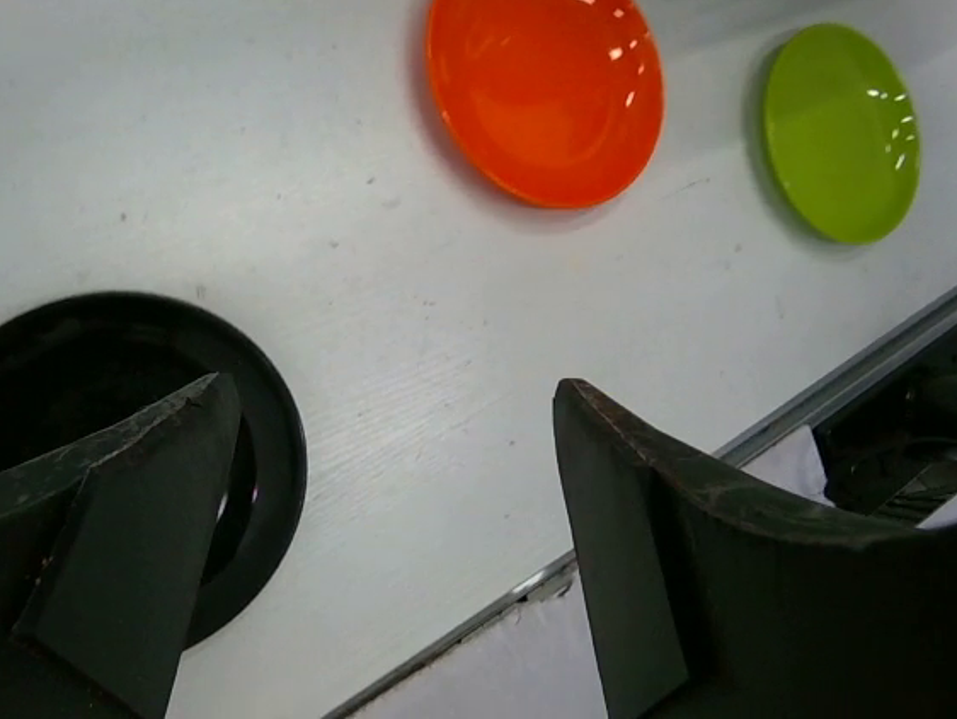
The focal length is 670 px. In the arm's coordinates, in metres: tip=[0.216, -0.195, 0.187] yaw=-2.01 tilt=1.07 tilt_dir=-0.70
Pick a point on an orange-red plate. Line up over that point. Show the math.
Orange-red plate: pixel (540, 46)
Spot straight below the gripper: (259, 395)
Offset right in the image ≈ 0.149 m
Offset up in the image ≈ 0.193 m
Image right, in the arm's axes = (cos(yaw), sin(yaw)) = (cos(-2.01), sin(-2.01)) = (-0.425, -0.905)
Image up, in the arm's axes = (-sin(yaw), cos(yaw)) = (0.905, -0.425)
Move = offset right * image right + offset up * image up = 0.149 * (-0.425, -0.905) + 0.193 * (0.905, -0.425) = (0.111, -0.217) m
New position = tip + move = (0.216, -0.195) + (0.111, -0.217) = (0.327, -0.412) m
Distance to move = sqrt(0.111^2 + (-0.217)^2) = 0.244 m
Already lined up (within 0.02 m)? 0.244 >= 0.02, so no
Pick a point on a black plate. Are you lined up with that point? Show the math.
Black plate: pixel (75, 365)
Spot straight below the gripper: (259, 395)
Offset right in the image ≈ -0.073 m
Offset up in the image ≈ 0.012 m
Image right, in the arm's axes = (cos(yaw), sin(yaw)) = (cos(-2.01), sin(-2.01)) = (-0.425, -0.905)
Image up, in the arm's axes = (-sin(yaw), cos(yaw)) = (0.905, -0.425)
Move = offset right * image right + offset up * image up = -0.073 * (-0.425, -0.905) + 0.012 * (0.905, -0.425) = (0.042, 0.061) m
New position = tip + move = (0.216, -0.195) + (0.042, 0.061) = (0.258, -0.134) m
Distance to move = sqrt(0.042^2 + 0.061^2) = 0.074 m
Lined up (within 0.02 m)? 0.074 >= 0.02, so no
